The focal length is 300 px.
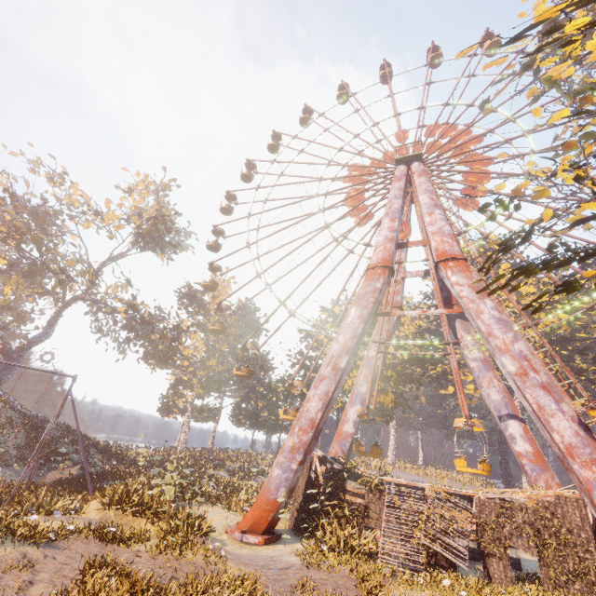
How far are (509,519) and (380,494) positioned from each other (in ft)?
17.9

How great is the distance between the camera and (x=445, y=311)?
1766 centimetres

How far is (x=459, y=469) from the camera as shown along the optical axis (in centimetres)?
1558

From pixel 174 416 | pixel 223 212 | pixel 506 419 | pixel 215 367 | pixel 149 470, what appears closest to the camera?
pixel 506 419

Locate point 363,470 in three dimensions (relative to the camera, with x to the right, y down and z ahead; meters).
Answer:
(3.49, 9.19, 15.86)

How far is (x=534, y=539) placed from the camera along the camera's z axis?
12.3 m

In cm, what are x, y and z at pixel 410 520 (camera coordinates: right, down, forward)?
(533, 1055, 1416)

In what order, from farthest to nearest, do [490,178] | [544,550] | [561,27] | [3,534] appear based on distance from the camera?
[490,178]
[544,550]
[3,534]
[561,27]

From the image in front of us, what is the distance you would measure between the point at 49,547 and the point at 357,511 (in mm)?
12522

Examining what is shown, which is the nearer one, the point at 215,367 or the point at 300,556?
the point at 300,556

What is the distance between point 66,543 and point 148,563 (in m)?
2.94

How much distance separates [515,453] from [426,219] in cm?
1587

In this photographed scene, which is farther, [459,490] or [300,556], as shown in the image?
[459,490]

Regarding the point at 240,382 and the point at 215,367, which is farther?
the point at 240,382

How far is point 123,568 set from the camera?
7984mm

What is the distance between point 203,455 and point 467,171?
50.5 metres

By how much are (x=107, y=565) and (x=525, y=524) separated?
15.7 meters

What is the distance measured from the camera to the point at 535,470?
56.0 feet

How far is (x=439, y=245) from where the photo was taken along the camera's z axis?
19094 millimetres

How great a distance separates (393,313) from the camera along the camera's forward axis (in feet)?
61.9

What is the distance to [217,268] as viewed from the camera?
3178cm

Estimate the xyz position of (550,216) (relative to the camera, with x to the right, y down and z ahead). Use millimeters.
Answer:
(6261, -2018, 7379)

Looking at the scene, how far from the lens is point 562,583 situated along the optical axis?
11500mm
